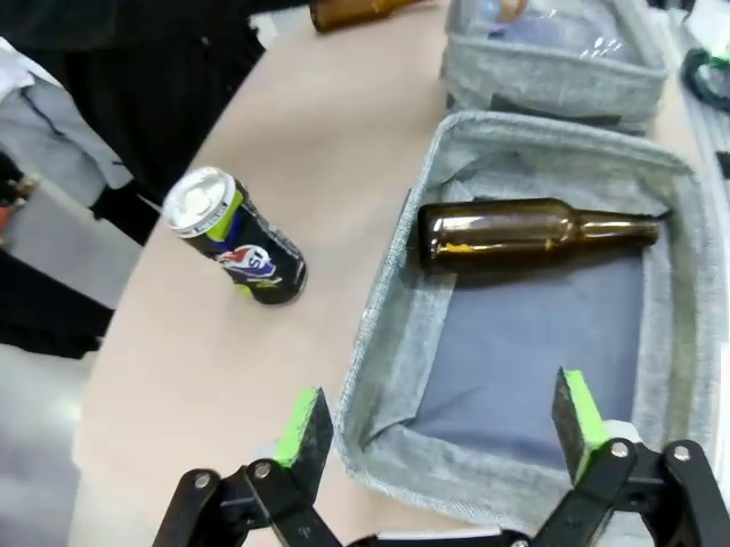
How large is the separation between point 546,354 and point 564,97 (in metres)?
0.229

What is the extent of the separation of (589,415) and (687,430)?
0.163 meters

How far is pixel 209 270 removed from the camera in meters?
0.404

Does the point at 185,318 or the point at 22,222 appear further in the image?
the point at 22,222

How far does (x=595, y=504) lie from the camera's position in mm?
67

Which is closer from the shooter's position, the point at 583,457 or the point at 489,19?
the point at 583,457

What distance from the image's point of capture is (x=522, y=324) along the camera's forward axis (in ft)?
0.981

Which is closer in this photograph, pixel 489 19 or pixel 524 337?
pixel 524 337

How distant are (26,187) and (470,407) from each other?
11.806 ft

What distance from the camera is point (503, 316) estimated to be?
0.305 metres

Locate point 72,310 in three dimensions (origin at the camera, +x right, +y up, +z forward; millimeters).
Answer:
(-923, -97, 1072)

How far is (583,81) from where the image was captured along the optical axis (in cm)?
30.0

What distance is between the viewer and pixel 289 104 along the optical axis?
49.1 centimetres

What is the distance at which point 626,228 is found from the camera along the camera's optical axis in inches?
10.87

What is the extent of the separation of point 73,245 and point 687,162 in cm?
253.8

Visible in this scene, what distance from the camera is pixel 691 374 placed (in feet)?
0.652

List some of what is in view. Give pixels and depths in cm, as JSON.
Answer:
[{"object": "black can", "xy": [234, 239], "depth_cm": 28.3}]

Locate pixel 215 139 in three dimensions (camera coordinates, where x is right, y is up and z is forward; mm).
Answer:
(-199, 185, 501)
